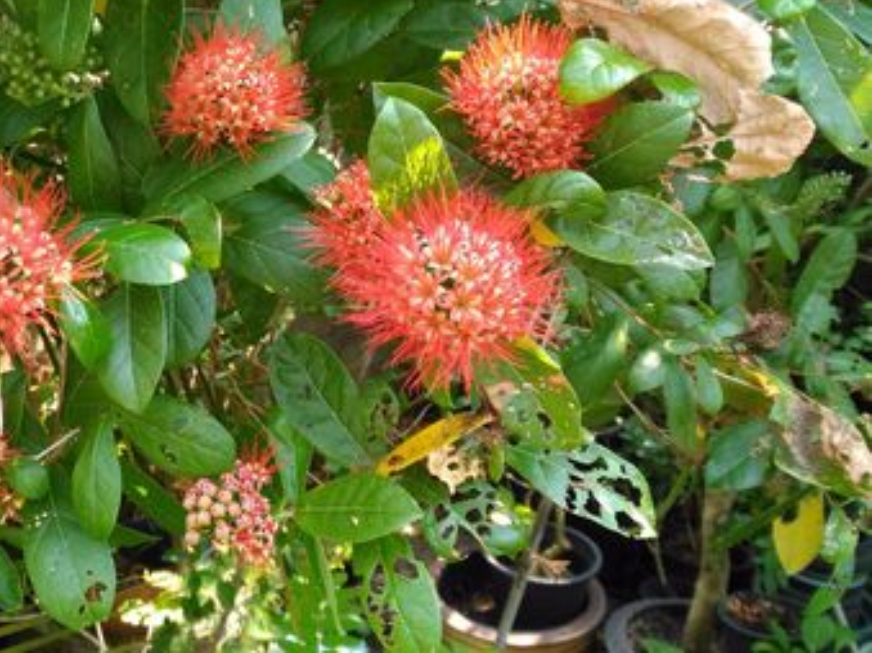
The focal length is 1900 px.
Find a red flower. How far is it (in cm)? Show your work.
Position in the image: (443, 284)
Endpoints: (322, 258), (556, 296)
Size in the image = sqrt((556 - 322)^2 + (296 - 258)^2) = 237 px
Physical size ≈ 11.4 cm
Distance = focal length * physical size / size in the image = 1900 * 11.4 / 237 = 91.4 cm
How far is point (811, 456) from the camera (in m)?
1.210
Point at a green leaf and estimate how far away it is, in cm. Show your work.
Position in the image: (227, 170)
Endpoints: (147, 196), (312, 145)
Size in the image = sqrt((312 - 147)^2 + (196 - 145)^2) = 173 px
Physical size ≈ 8.8 cm
Distance = focal length * physical size / size in the image = 1900 * 8.8 / 173 = 96.6 cm
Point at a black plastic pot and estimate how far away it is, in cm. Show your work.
Position in the image: (536, 595)
Endpoints: (443, 595), (598, 574)
Size in the image = sqrt((598 - 443)^2 + (595 - 574)^2) = 156 px
Physical size ≈ 18.3 cm
Distance = focal length * physical size / size in the image = 1900 * 18.3 / 156 = 222.9 cm
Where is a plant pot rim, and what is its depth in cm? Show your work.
Position in the image: (536, 636)
Endpoints: (446, 628), (603, 615)
Size in the image = sqrt((603 - 446)^2 + (628 - 615)^2) = 158 px
Physical size ≈ 17.9 cm
Distance = focal length * physical size / size in the image = 1900 * 17.9 / 158 = 215.3 cm
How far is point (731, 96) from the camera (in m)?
0.953
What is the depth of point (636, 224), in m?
0.948
